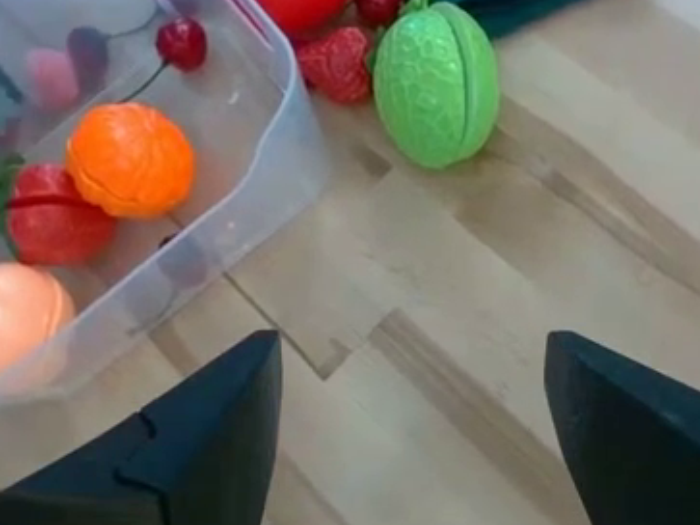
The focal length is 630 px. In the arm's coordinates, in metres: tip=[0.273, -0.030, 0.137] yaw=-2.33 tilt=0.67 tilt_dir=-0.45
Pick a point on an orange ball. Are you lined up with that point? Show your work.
Orange ball: at (134, 159)
Where the gripper would land, going straight down: (487, 397)
Error right in the image ≈ -0.133 m
Error up in the image ≈ 0.093 m
Image right, in the arm's axes = (cos(yaw), sin(yaw)) = (cos(-2.33), sin(-2.33)) = (-0.688, -0.725)
Image up, in the arm's axes = (-sin(yaw), cos(yaw)) = (0.725, -0.688)
Move = error right · image right + error up · image up = -0.133 · (-0.688, -0.725) + 0.093 · (0.725, -0.688) = (0.159, 0.032) m
New position = tip + move = (0.273, -0.030) + (0.159, 0.032) = (0.432, 0.002) m
Distance to move = √(0.159² + 0.032²) = 0.162 m
Lined up (within 0.02 m)? 0.162 ≥ 0.02, so no
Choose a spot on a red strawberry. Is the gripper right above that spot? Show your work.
Red strawberry: at (49, 217)
Where the gripper would land, going straight down: (487, 397)
Error right in the image ≈ -0.174 m
Error up in the image ≈ 0.072 m
Image right, in the arm's axes = (cos(yaw), sin(yaw)) = (cos(-2.33), sin(-2.33)) = (-0.688, -0.725)
Image up, in the arm's axes = (-sin(yaw), cos(yaw)) = (0.725, -0.688)
Move = error right · image right + error up · image up = -0.174 · (-0.688, -0.725) + 0.072 · (0.725, -0.688) = (0.172, 0.077) m
New position = tip + move = (0.273, -0.030) + (0.172, 0.077) = (0.445, 0.047) m
Distance to move = √(0.172² + 0.077²) = 0.188 m
Lined up (within 0.02 m)? 0.188 ≥ 0.02, so no
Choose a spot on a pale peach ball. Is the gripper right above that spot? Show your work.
Pale peach ball: at (0, 325)
Where the gripper would land, going straight down: (487, 397)
Error right in the image ≈ -0.183 m
Error up in the image ≈ 0.026 m
Image right, in the arm's axes = (cos(yaw), sin(yaw)) = (cos(-2.33), sin(-2.33)) = (-0.688, -0.725)
Image up, in the arm's axes = (-sin(yaw), cos(yaw)) = (0.725, -0.688)
Move = error right · image right + error up · image up = -0.183 · (-0.688, -0.725) + 0.026 · (0.725, -0.688) = (0.145, 0.115) m
New position = tip + move = (0.273, -0.030) + (0.145, 0.115) = (0.418, 0.085) m
Distance to move = √(0.145² + 0.115²) = 0.185 m
Lined up (within 0.02 m)? 0.185 ≥ 0.02, so no
